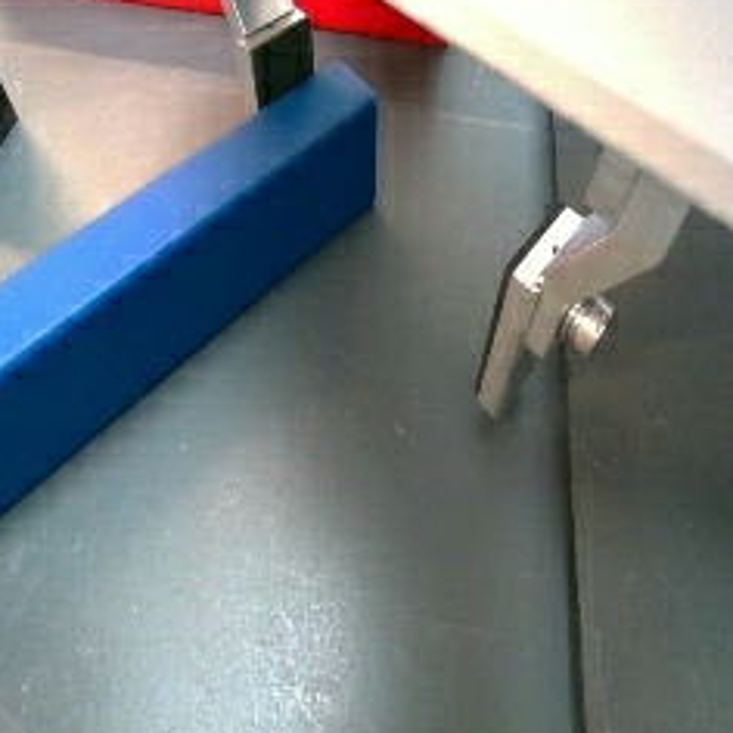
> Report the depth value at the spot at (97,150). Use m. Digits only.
0.182
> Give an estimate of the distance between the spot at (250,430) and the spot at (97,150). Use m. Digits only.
0.113
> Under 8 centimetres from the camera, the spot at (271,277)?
Nope.
